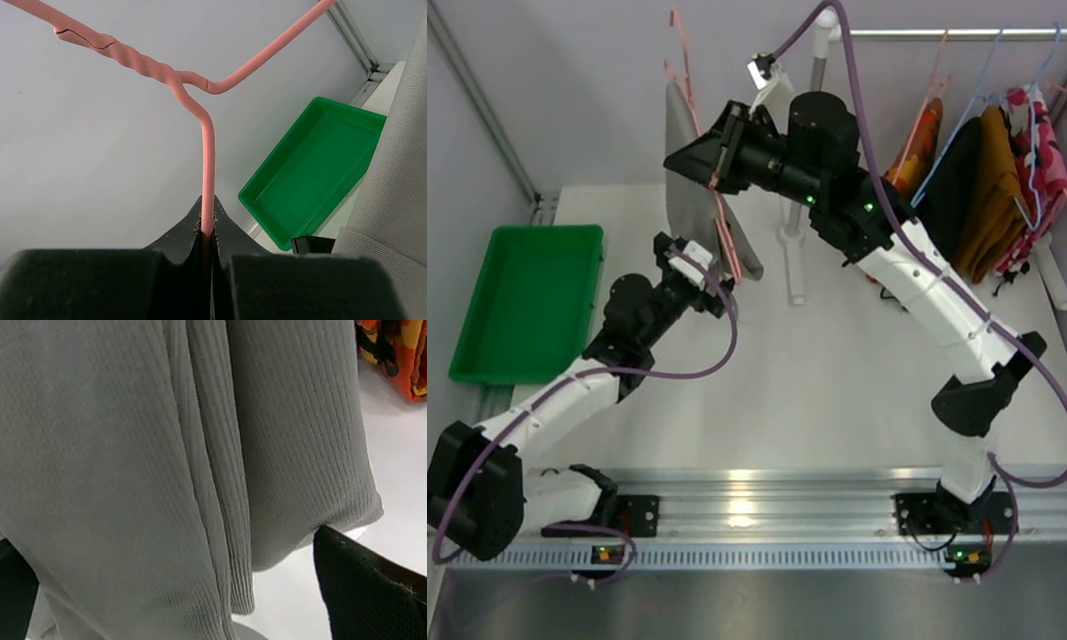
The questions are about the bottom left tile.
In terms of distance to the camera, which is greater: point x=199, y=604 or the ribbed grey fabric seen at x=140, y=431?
point x=199, y=604
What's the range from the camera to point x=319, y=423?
roughly 110mm
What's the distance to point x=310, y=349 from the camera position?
roughly 99mm
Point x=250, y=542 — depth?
roughly 125mm
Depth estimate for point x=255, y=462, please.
roughly 117mm
